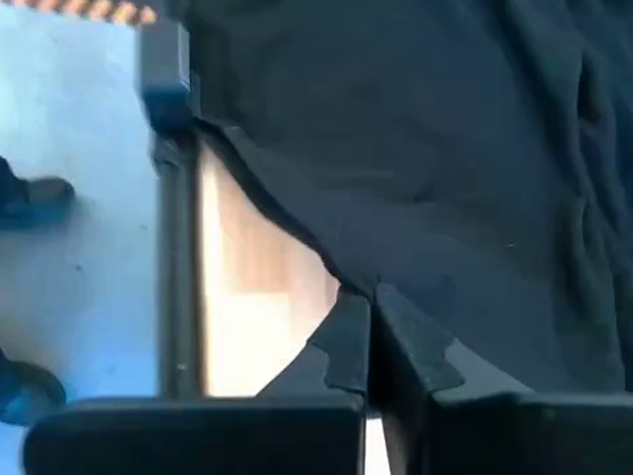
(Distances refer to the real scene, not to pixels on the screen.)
Distance from the spot at pixel (557,205) to the spot at pixel (280,337)? No need to be exact. -> 23 cm
I want to know how far the spot at pixel (50,451) is from the camera. No need to be exact. -> 4 cm
How far away does the spot at pixel (280,337) sit from the point where this was shot? No need to be exact. -> 26 cm
How do the spot at pixel (240,137) and the spot at pixel (625,28) compare, which is closer to the camera? -> The spot at pixel (240,137)
how far away is the spot at pixel (557,205) from the camera in this shot
No need to be exact. -> 33 cm
Would you say the spot at pixel (464,232) lies more than 70 cm from where the camera is? -> No
does the spot at pixel (277,259) exceed 48 cm in distance from the camera -> No
